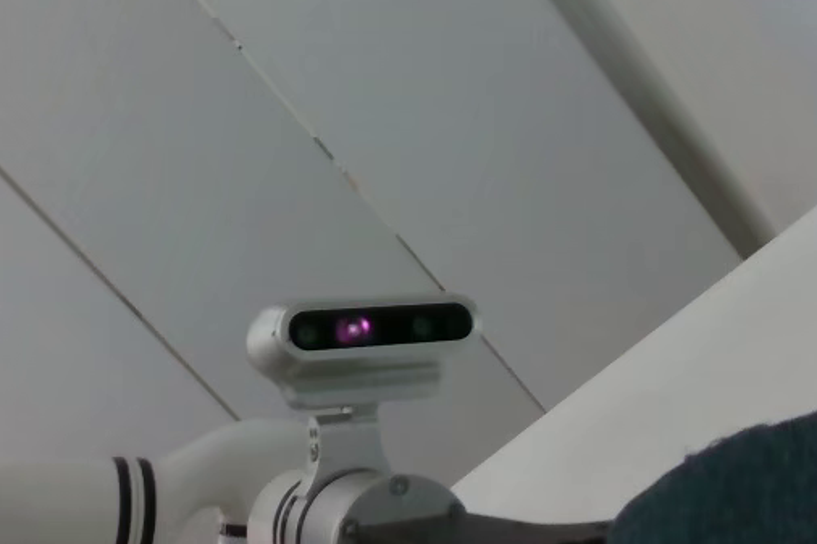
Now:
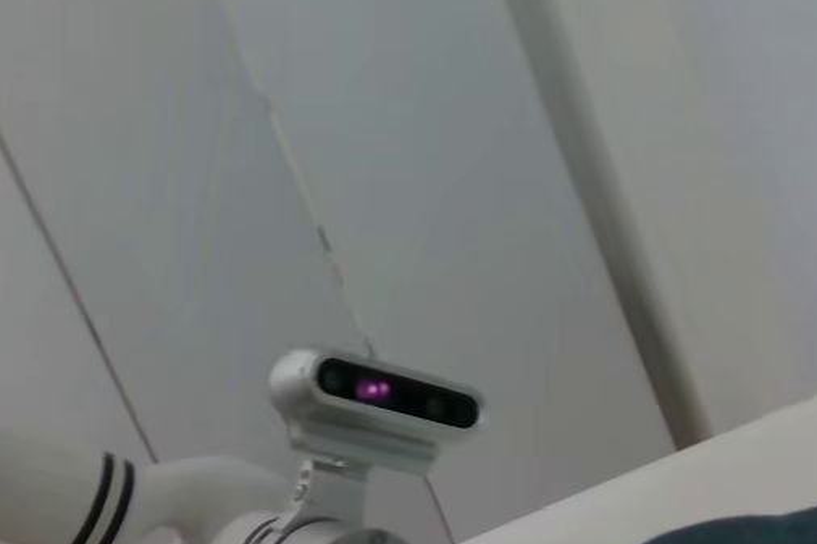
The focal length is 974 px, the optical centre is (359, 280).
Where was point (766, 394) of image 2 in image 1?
out of view
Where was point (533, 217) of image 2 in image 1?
[532, 63]
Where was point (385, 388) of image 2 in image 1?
[365, 324]
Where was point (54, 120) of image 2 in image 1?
[24, 107]
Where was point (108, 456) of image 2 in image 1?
[121, 461]
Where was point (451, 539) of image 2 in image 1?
[537, 406]
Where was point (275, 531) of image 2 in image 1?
[300, 498]
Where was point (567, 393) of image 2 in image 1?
[614, 232]
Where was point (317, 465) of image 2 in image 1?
[322, 420]
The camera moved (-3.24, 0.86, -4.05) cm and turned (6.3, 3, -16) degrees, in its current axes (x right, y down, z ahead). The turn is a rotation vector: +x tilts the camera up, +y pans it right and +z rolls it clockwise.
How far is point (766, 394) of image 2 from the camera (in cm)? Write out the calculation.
Match in image 1: out of view, so can't triangulate
Estimated depth ≈ 110.6 cm
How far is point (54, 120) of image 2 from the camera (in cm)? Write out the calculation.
Match in image 1: (24, 107)
Lens distortion: small
With the camera's turn undone = (24, 107) rotated by (-6.3, -3, 16) degrees = (20, 120)
Shift in x = 20 − 54 = -34 px
Pixels from centre = 20 − 359 = -339 px
Depth = (focal length × move right − pixels from centre × move ahead) / shift = (974 × (-3.24) − (-339) × (-4.05)) / (-34) = (-3155.76 − 1372.95) / (-34) = -4528.71 / (-34) = 133.2 cm
